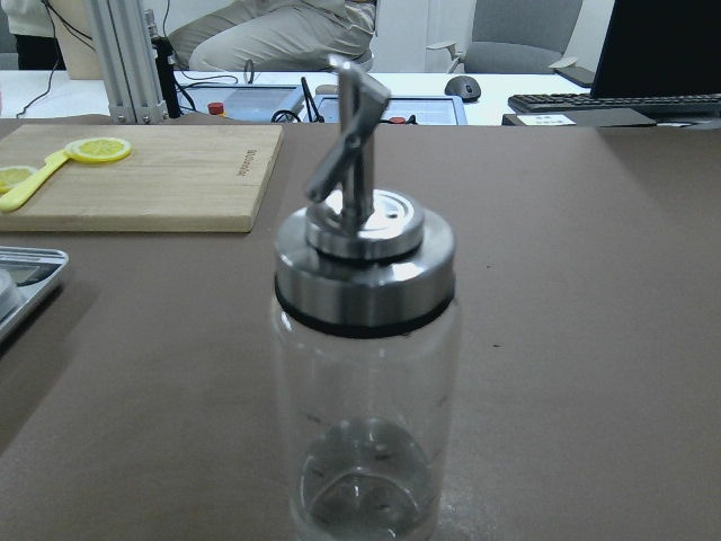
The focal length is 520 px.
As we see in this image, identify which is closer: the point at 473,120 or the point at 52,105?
the point at 473,120

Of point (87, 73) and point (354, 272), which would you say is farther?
point (87, 73)

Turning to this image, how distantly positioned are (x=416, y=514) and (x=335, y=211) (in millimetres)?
110

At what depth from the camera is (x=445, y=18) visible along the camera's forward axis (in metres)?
2.39

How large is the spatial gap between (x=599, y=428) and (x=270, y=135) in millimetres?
480

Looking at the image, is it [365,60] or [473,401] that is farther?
[365,60]

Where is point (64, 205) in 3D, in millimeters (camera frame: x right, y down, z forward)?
(-271, -58, 474)

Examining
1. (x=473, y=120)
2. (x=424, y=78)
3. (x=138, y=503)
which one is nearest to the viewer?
(x=138, y=503)

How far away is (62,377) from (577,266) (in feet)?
1.25

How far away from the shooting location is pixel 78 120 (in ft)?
2.30

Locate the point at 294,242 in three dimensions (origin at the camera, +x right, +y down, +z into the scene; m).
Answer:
(-0.018, -0.007, 0.141)

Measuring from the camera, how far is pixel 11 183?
1.657 feet

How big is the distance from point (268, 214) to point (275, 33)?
1089 millimetres

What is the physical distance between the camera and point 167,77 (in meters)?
0.78

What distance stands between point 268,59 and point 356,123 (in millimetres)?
1409

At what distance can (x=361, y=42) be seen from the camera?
1.55 meters

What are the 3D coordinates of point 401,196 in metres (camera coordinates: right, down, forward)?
(0.011, -0.020, 0.146)

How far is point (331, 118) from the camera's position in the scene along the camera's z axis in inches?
37.69

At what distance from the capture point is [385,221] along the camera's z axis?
13.7 centimetres

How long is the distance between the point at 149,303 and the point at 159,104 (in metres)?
0.41

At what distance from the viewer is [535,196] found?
1.737 feet

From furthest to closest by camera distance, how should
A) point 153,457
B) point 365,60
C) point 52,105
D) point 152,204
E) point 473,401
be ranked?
point 365,60
point 52,105
point 152,204
point 473,401
point 153,457

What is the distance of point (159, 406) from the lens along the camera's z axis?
0.30 meters
